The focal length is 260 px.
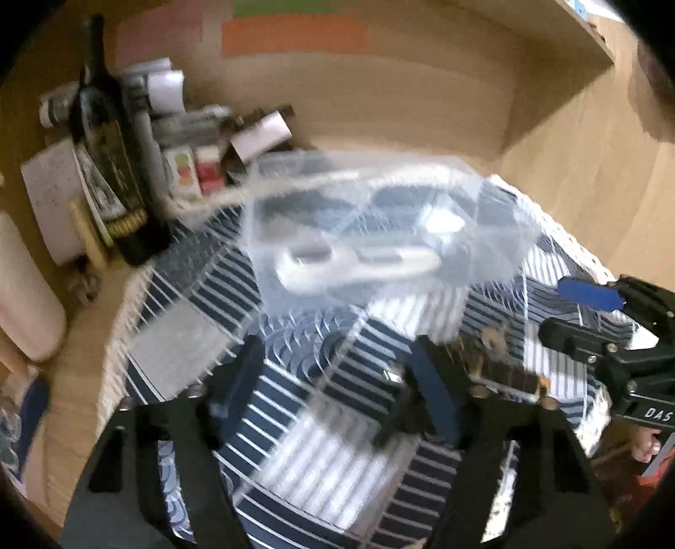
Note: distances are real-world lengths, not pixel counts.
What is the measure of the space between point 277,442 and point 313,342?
7.8 centimetres

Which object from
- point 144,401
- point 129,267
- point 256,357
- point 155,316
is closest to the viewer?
point 256,357

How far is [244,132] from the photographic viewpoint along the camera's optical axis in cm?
27.2

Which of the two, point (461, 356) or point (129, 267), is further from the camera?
point (129, 267)

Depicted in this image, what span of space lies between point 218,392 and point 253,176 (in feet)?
0.65

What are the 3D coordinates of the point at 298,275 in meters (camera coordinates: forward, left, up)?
(0.167, 0.025, -0.002)

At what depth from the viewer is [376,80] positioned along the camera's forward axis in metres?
0.31

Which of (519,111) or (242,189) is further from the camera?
(519,111)

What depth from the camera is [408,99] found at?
339mm

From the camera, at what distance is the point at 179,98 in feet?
0.61

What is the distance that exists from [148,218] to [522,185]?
599 mm

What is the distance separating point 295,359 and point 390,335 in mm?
74

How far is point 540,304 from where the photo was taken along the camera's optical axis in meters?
0.22

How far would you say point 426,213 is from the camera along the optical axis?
32.4cm

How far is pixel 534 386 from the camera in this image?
14.7 centimetres

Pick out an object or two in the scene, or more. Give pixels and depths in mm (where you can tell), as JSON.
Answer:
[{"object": "dark wine bottle", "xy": [114, 161]}, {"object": "metal ring", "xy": [494, 343]}, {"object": "clear plastic box", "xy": [380, 224]}, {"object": "blue-and-white striped cloth", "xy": [295, 444], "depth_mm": 132}, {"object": "small black clip", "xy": [401, 406], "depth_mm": 139}]

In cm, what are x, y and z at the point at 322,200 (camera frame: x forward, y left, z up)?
(32.2, 1.9, 9.3)

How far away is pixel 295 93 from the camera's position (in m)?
0.31
